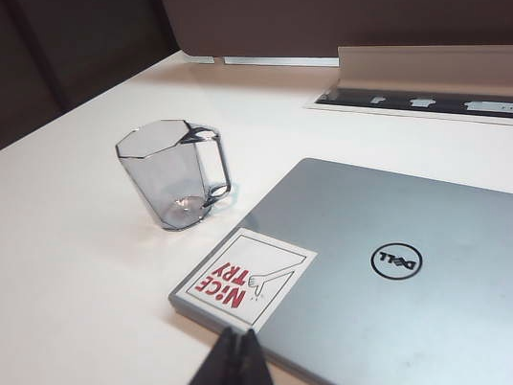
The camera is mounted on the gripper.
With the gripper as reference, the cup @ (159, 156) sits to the left.
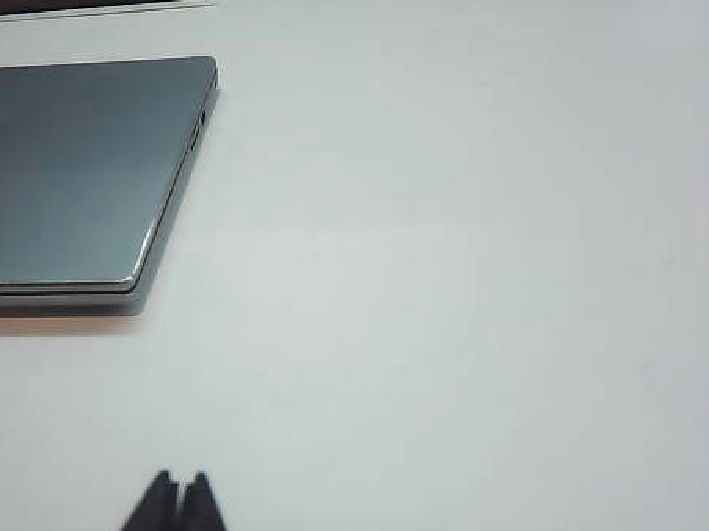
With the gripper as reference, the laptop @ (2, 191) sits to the left.
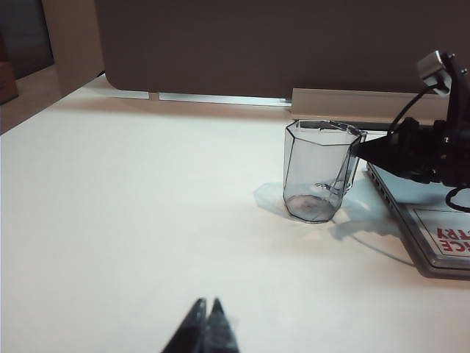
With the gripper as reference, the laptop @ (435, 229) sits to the right.
